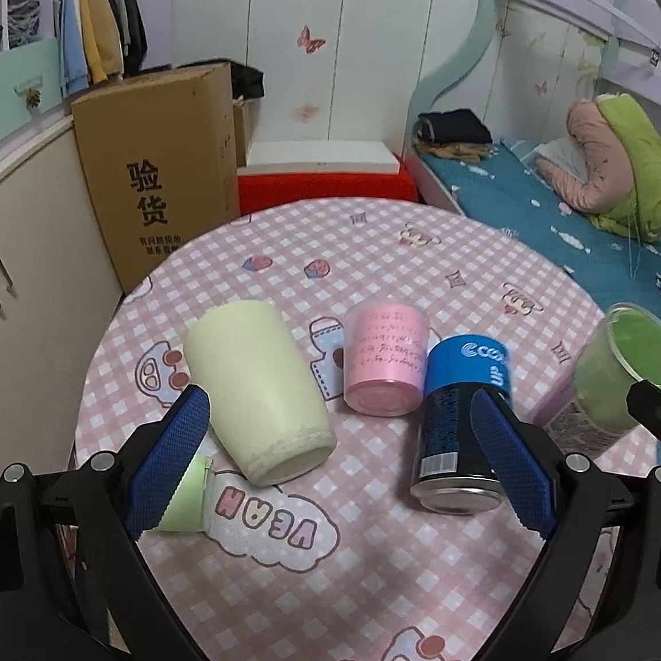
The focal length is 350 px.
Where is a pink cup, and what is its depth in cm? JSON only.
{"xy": [385, 340], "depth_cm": 23.8}
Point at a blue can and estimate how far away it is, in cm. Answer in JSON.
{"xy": [465, 358], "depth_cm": 22.2}
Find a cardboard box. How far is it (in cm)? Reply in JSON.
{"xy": [156, 138], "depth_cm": 80.3}
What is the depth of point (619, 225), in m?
1.086
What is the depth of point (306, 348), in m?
0.300
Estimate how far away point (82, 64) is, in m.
0.696
